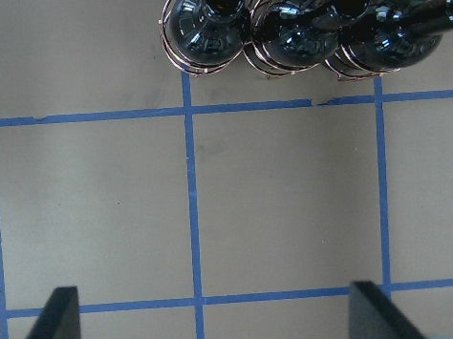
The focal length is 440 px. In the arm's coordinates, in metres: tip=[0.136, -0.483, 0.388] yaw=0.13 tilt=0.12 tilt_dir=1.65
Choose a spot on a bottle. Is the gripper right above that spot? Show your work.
Bottle: pixel (401, 26)
Where the gripper would land: (187, 186)
Offset right in the picture ≈ 0.178 m
Offset up in the picture ≈ 0.148 m
Picture right, in the arm's axes = (cos(yaw), sin(yaw)) = (cos(0.13), sin(0.13)) = (0.992, 0.130)
Picture up, in the arm's axes = (-sin(yaw), cos(yaw)) = (-0.130, 0.992)
Move = offset right * picture right + offset up * picture up = 0.178 * (0.992, 0.130) + 0.148 * (-0.130, 0.992) = (0.157, 0.170) m
New position = tip + move = (0.136, -0.483) + (0.157, 0.170) = (0.293, -0.313) m
Distance to move = sqrt(0.157^2 + 0.170^2) = 0.231 m
Lined up (within 0.02 m)? 0.231 >= 0.02, so no
